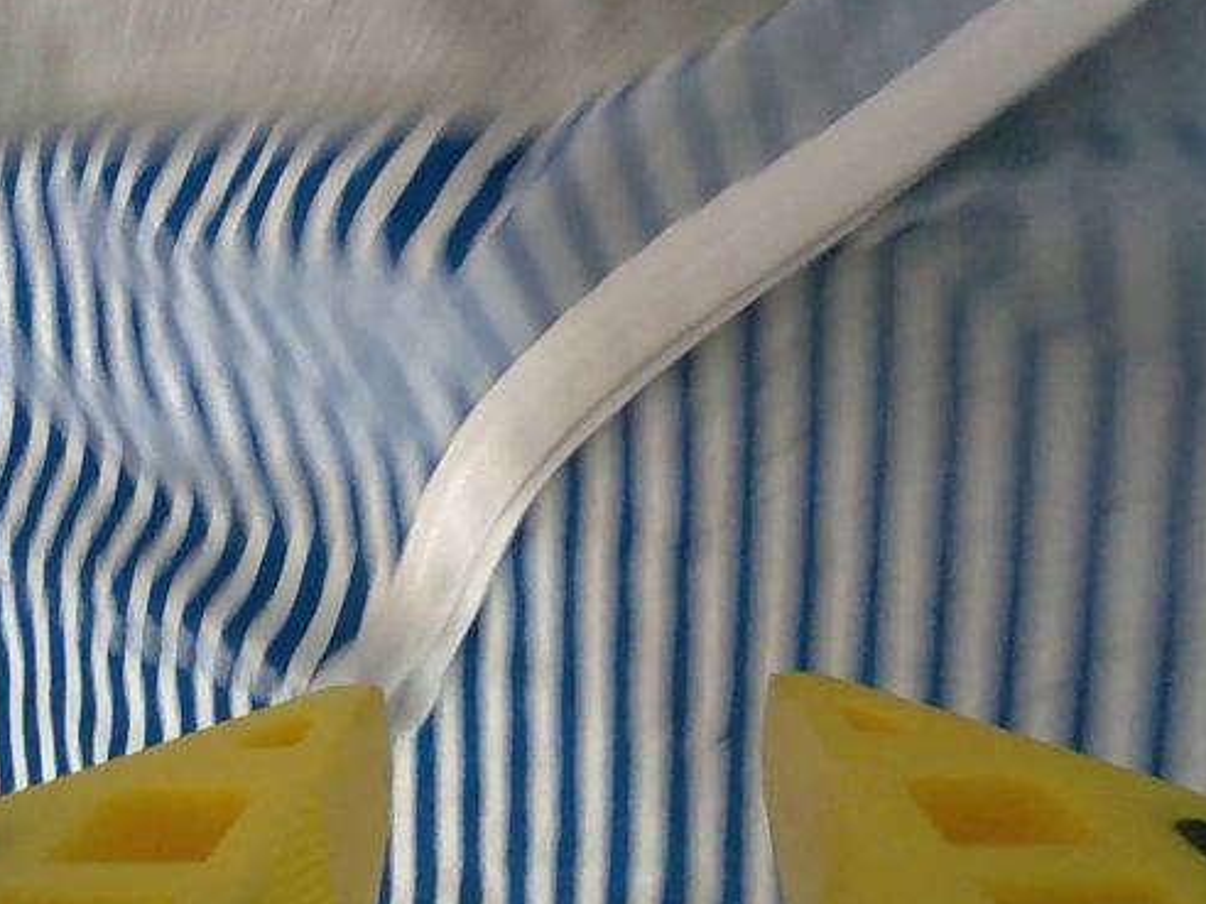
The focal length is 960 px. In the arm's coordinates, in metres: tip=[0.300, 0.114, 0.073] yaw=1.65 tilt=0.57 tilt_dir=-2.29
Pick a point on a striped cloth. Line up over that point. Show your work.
Striped cloth: pixel (131, 388)
Going straight down, the gripper lands at: (736, 571)
Error right in the image ≈ -0.125 m
Error up in the image ≈ 0.028 m
Image right, in the arm's axes = (cos(yaw), sin(yaw)) = (cos(1.65), sin(1.65)) = (-0.079, 0.997)
Image up, in the arm's axes = (-sin(yaw), cos(yaw)) = (-0.997, -0.079)
Move = error right × image right + error up × image up = -0.125 × (-0.079, 0.997) + 0.028 × (-0.997, -0.079) = (-0.018, -0.127) m
Target = tip + move = (0.300, 0.114) + (-0.018, -0.127) = (0.282, -0.013) m
Length of the move = √((-0.018)² + (-0.127)²) = 0.128 m
Lined up before moving (within 0.02 m)? 0.128 ≥ 0.02, so no
